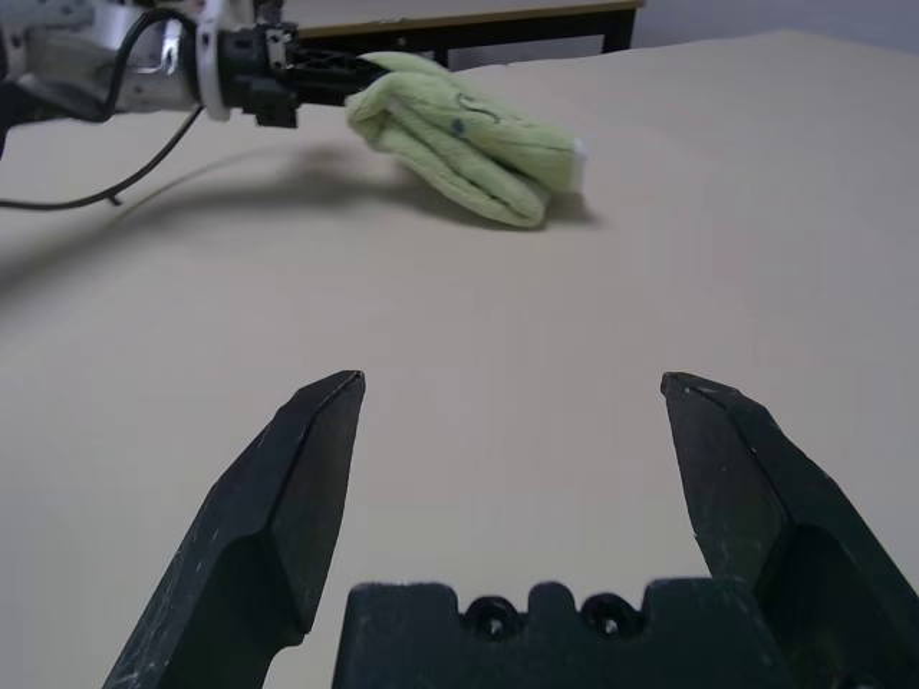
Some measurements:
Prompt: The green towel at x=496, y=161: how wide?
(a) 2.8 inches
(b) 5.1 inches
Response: (a) 2.8 inches

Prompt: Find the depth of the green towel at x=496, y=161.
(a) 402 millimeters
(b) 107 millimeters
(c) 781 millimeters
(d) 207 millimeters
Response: (a) 402 millimeters

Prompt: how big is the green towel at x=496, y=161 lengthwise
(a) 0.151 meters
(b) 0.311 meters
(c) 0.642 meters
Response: (a) 0.151 meters

